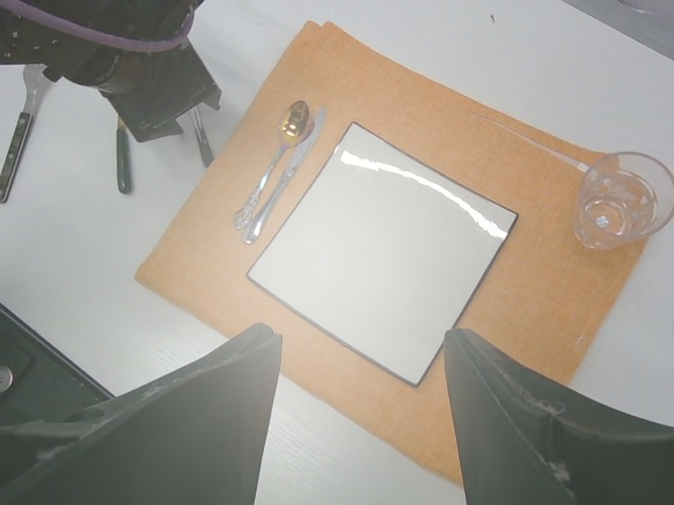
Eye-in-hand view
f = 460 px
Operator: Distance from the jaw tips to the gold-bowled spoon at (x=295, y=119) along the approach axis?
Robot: roughly 15.5 in
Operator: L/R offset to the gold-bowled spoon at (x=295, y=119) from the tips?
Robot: left 3.2 in
